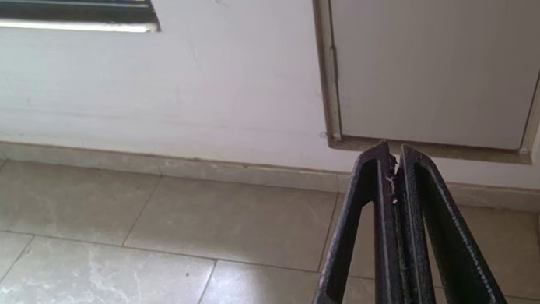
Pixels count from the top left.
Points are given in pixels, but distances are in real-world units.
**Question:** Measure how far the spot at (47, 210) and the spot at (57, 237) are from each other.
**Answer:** 0.12 meters

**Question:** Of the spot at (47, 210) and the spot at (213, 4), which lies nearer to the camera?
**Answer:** The spot at (213, 4) is closer.

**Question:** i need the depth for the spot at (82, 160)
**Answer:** 1.75 meters.

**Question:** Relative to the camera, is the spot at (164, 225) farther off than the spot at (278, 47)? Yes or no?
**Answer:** yes

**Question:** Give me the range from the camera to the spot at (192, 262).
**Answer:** The camera is 1.43 meters from the spot at (192, 262).

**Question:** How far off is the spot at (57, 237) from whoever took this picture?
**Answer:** The spot at (57, 237) sits about 1.58 meters away.

